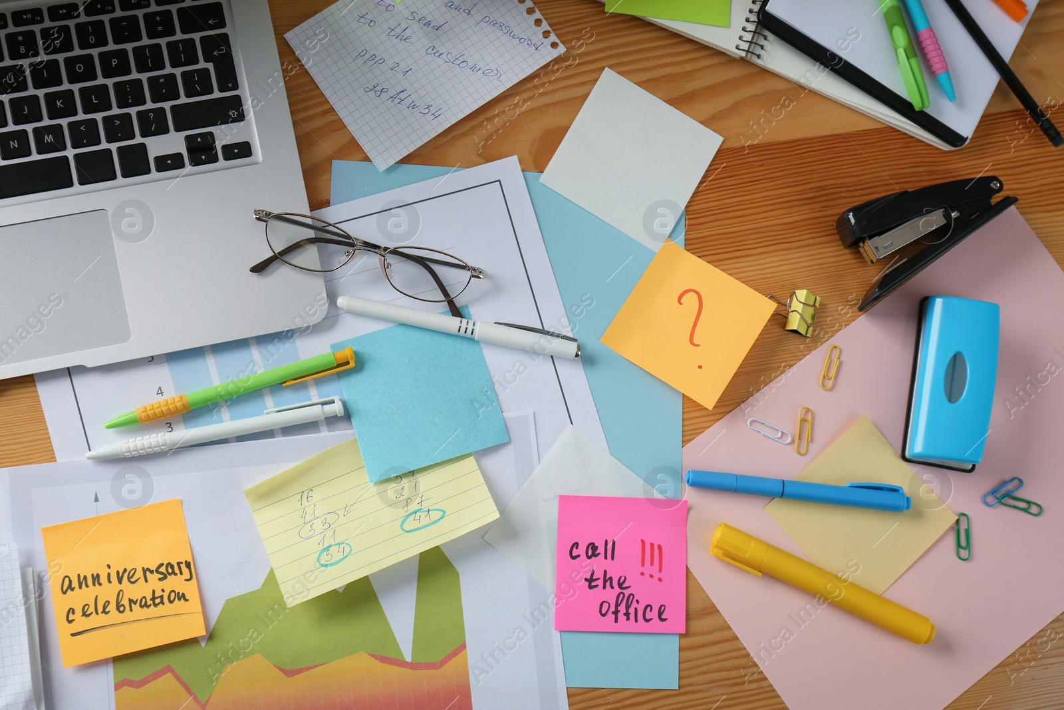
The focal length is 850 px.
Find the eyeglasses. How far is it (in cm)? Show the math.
Pixel: (343, 246)
Endpoints: (255, 218), (481, 278)
Span in the image = √((481 - 255)² + (278 - 218)²) = 234 px
Actual span ≈ 13.3 cm
Distance from the camera = focal length × actual span / span in the image = 850 × 13.3 / 234 = 48.3 cm
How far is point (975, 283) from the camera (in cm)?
50.7
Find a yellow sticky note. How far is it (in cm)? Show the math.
Pixel: (361, 518)
Endpoints: (263, 537), (491, 494)
Span in the image = √((491 - 263)² + (537 - 494)²) = 232 px
Actual span ≈ 13.0 cm
Distance from the camera = focal length × actual span / span in the image = 850 × 13.0 / 232 = 47.6 cm
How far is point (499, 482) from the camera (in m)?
0.490
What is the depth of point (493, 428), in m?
0.487
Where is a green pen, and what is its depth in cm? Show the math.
Pixel: (237, 388)
Endpoints: (104, 425), (352, 355)
Span in the image = √((352 - 104)² + (425 - 355)²) = 258 px
Actual span ≈ 14.4 cm
Distance from the camera = focal length × actual span / span in the image = 850 × 14.4 / 258 = 47.4 cm
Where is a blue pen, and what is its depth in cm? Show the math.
Pixel: (808, 490)
Endpoints: (686, 479), (912, 502)
Span in the image = √((912 - 686)² + (502 - 479)²) = 227 px
Actual span ≈ 13.0 cm
Distance from the camera = focal length × actual span / span in the image = 850 × 13.0 / 227 = 48.7 cm
